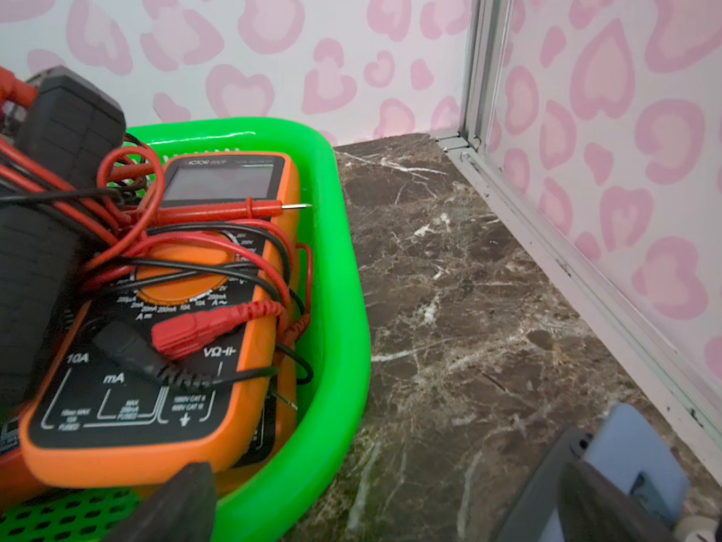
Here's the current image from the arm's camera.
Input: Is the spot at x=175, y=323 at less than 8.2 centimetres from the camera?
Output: no
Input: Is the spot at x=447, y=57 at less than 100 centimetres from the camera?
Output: yes
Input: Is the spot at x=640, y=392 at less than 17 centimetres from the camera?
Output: no
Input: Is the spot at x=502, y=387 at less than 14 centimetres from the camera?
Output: no
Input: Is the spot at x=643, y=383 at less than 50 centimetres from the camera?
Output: yes
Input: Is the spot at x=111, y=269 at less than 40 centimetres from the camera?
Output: yes
